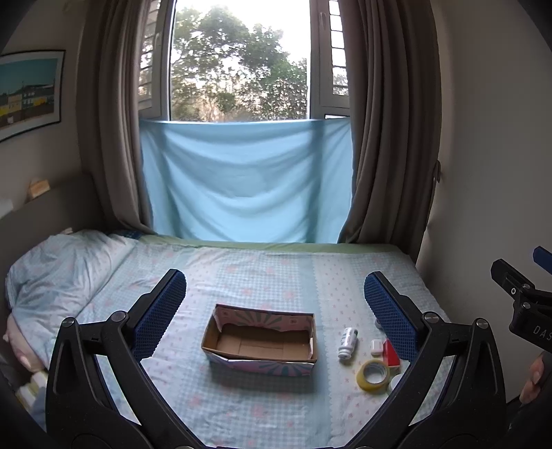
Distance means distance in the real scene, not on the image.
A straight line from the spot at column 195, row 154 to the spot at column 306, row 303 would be 38.6 inches long.
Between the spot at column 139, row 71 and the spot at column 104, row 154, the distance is 20.4 inches.
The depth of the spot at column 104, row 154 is 34.5 inches.
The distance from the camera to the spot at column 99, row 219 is 41.5 inches.
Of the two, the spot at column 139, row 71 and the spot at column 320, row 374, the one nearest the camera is the spot at column 320, row 374.
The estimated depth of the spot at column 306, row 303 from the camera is 29.1 inches.
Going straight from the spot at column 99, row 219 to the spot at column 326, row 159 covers 58.9 inches.
